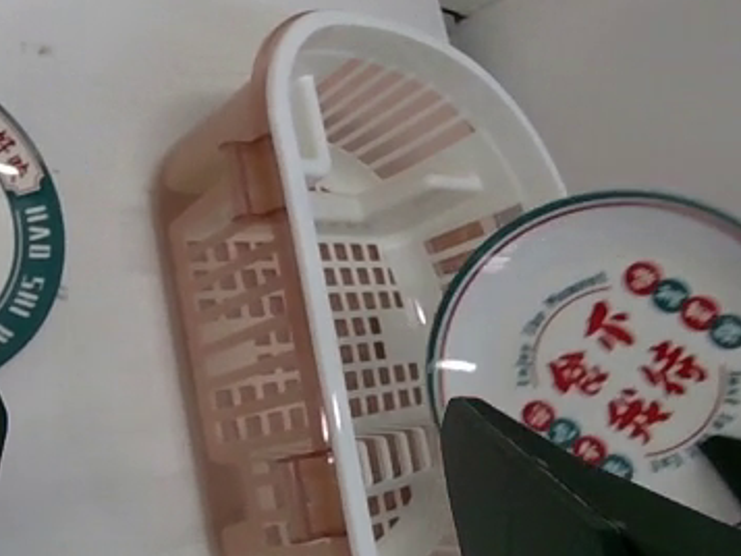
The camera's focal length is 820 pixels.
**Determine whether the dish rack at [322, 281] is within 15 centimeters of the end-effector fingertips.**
no

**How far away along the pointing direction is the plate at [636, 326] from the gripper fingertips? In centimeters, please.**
approx. 19.8 centimeters

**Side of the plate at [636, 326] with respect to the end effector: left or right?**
right

